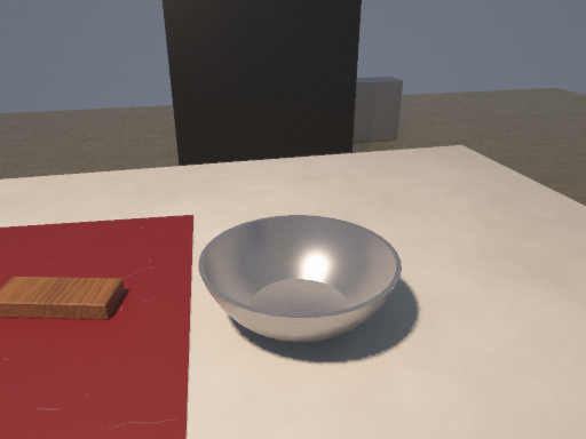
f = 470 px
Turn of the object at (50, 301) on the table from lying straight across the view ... 2 deg
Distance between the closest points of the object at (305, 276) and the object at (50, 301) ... 6 centimeters
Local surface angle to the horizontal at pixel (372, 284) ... 53 deg
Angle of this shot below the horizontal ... 25 deg
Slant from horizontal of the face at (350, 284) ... 42 deg
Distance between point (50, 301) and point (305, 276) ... 15 centimeters
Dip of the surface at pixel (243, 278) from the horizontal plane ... 46 deg
